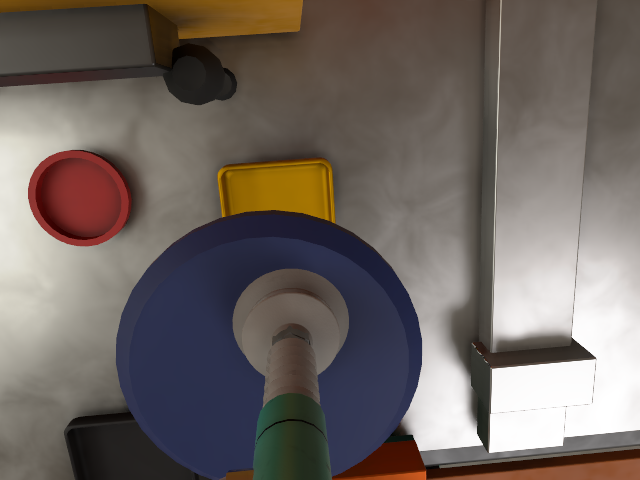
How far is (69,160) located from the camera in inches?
16.58

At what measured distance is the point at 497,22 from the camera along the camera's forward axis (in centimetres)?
39.5

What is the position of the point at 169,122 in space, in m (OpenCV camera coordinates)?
(-0.131, -0.102, 0.425)

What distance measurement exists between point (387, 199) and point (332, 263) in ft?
0.924

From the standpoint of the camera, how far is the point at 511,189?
42.7cm

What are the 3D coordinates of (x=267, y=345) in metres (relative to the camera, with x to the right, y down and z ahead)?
(-0.019, 0.037, 0.172)

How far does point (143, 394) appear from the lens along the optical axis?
192 mm

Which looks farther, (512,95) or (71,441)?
(71,441)

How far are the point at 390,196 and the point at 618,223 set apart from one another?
0.741ft

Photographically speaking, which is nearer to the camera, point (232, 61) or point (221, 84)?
point (221, 84)

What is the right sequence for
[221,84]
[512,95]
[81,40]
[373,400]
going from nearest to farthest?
[373,400] < [81,40] < [221,84] < [512,95]

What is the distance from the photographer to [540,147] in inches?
16.50

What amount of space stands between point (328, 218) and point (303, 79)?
0.124 meters

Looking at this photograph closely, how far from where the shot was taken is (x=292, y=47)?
1.361 ft

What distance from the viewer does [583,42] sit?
39.8cm

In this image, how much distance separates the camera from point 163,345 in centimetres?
18.7

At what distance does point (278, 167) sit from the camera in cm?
43.6

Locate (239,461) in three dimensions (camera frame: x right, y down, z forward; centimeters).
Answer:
(-3.4, 9.2, 20.3)

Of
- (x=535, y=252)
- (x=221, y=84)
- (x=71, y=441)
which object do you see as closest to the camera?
(x=221, y=84)

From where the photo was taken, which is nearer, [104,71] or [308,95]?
[104,71]

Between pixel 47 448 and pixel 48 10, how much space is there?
44.3cm

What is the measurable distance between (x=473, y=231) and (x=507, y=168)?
7.2 cm

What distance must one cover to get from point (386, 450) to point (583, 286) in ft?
0.847
